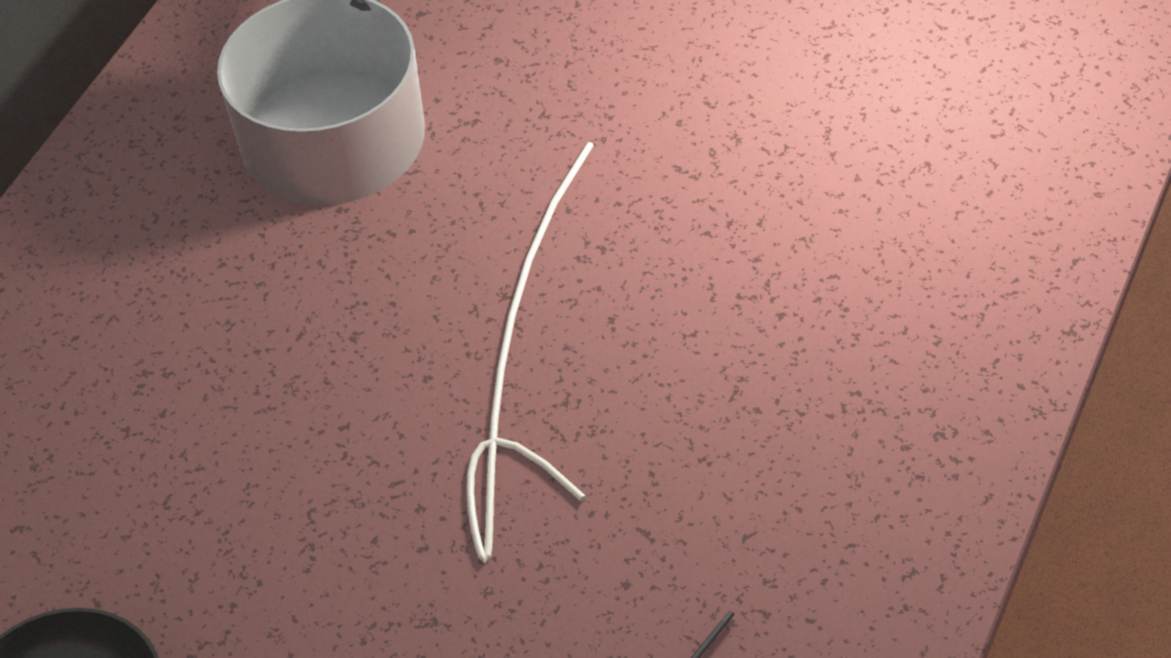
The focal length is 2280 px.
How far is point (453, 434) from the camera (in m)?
1.810
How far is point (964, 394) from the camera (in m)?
1.801
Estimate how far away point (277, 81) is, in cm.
205.8
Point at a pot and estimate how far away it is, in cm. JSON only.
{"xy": [323, 87], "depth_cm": 206.2}
